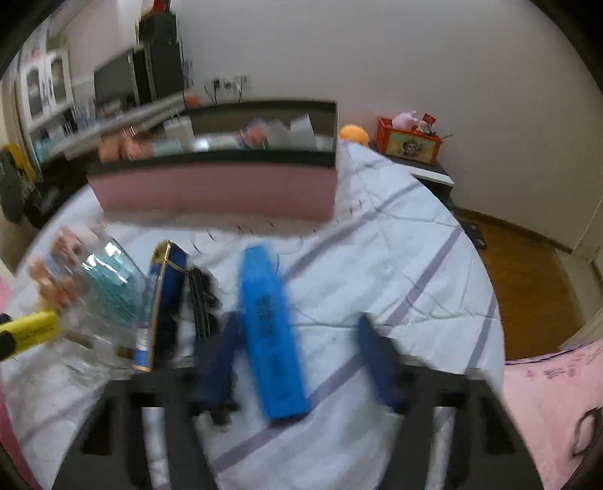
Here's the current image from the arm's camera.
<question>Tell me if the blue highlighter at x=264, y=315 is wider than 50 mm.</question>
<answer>no</answer>
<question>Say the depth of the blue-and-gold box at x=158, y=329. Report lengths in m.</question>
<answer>about 0.101 m</answer>
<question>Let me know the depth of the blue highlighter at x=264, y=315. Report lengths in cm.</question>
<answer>about 11.1 cm</answer>
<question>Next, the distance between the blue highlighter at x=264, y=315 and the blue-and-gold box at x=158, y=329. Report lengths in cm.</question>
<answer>about 5.7 cm</answer>
